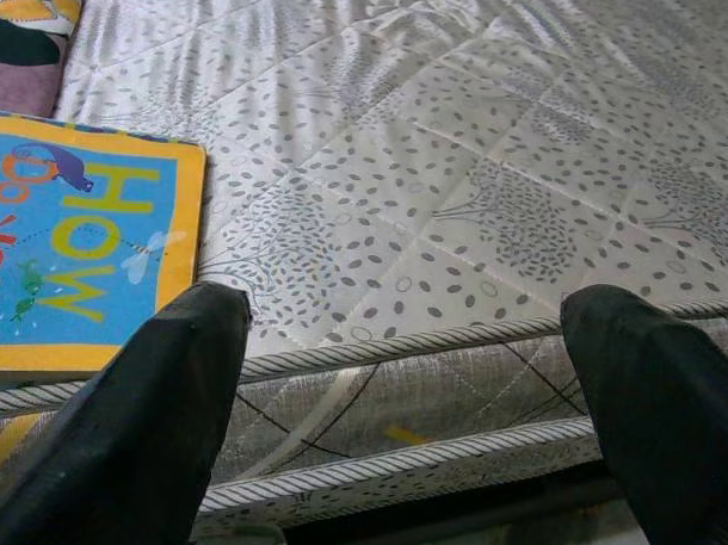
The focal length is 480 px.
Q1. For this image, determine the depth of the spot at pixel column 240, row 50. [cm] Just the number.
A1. 40.4

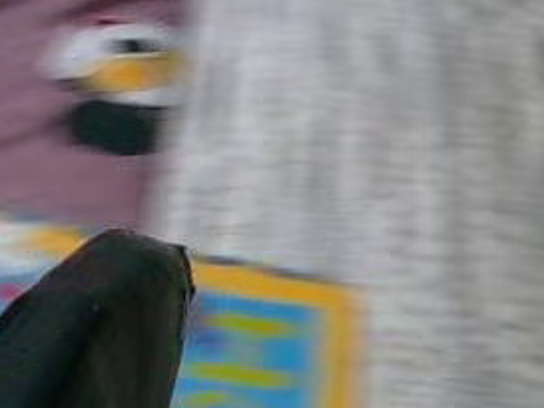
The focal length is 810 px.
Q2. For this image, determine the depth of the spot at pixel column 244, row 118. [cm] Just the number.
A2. 49.3

